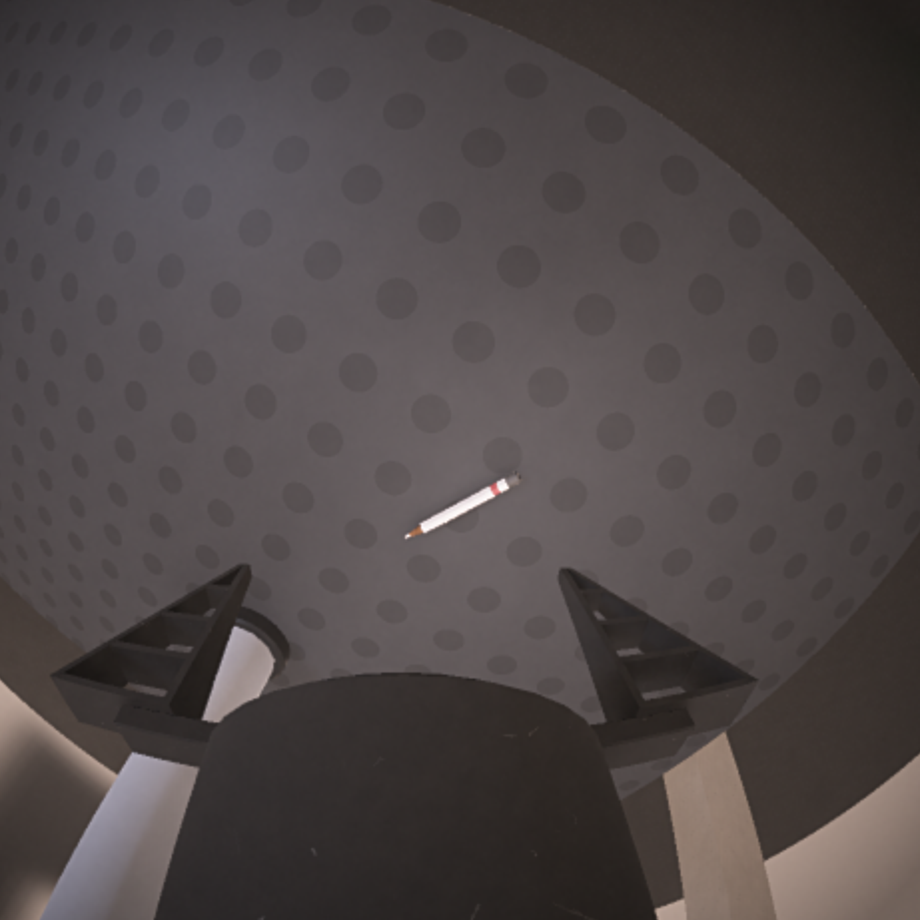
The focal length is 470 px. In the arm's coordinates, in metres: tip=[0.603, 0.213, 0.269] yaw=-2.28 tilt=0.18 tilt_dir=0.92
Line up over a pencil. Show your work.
Pencil: pixel (467, 503)
Where the gripper would land: (458, 402)
Error right in the image ≈ 0.012 m
Error up in the image ≈ -0.072 m
Image right, in the arm's axes = (cos(yaw), sin(yaw)) = (cos(-2.28), sin(-2.28)) = (-0.651, -0.759)
Image up, in the arm's axes = (-sin(yaw), cos(yaw)) = (0.759, -0.651)
Move = error right × image right + error up × image up = 0.012 × (-0.651, -0.759) + (-0.072) × (0.759, -0.651) = (-0.062, 0.038) m
Goal = tip + move = (0.603, 0.213) + (-0.062, 0.038) = (0.541, 0.251) m
Length of the move = √((-0.062)² + 0.038²) = 0.073 m
Already lined up (within 0.02 m)? 0.073 ≥ 0.02, so no
